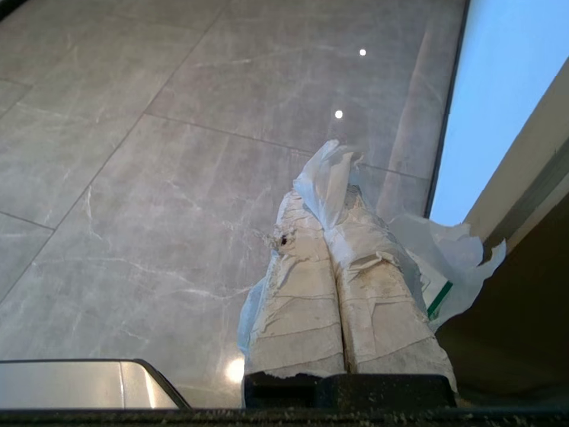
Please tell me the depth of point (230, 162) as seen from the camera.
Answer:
roughly 1.032 meters
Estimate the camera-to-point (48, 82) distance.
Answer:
roughly 1.258 meters
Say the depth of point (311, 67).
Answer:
roughly 1.228 meters
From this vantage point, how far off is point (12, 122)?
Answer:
roughly 1.162 meters
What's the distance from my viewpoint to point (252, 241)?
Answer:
roughly 0.903 meters
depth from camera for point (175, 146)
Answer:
roughly 1.074 meters
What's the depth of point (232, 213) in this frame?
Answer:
roughly 0.945 meters
